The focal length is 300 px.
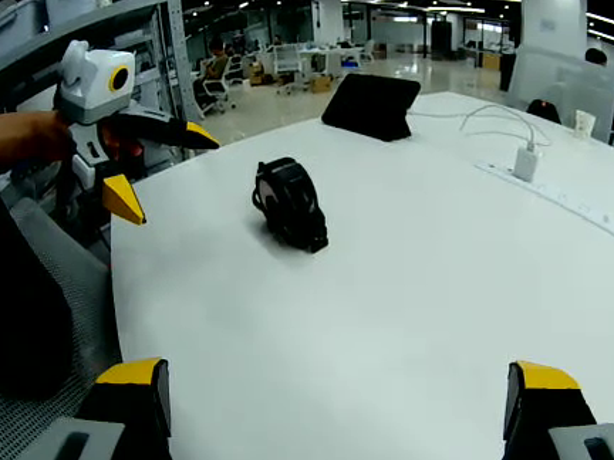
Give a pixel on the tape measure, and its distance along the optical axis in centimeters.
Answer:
(292,205), 31.5 centimeters

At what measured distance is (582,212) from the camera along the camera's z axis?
313 millimetres

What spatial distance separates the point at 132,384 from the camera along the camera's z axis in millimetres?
85

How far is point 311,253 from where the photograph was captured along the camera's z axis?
329 mm

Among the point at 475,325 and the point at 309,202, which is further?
the point at 309,202

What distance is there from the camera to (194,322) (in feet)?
0.880

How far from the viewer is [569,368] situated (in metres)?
0.161

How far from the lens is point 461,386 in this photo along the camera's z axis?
0.183 metres

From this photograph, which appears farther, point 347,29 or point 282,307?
point 347,29

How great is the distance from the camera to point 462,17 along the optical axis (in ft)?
13.633

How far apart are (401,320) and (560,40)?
493.4 cm

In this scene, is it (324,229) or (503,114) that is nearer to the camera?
(324,229)

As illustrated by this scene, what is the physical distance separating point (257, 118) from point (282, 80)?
1.880 meters

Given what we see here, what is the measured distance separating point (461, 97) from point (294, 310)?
0.952 metres

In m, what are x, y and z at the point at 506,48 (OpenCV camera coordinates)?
(3.425, -3.179, 3.698)

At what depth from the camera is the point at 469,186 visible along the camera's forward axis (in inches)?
15.69

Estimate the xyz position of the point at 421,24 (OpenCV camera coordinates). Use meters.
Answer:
(2.101, -3.946, 4.485)

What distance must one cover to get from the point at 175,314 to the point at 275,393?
13.7 centimetres
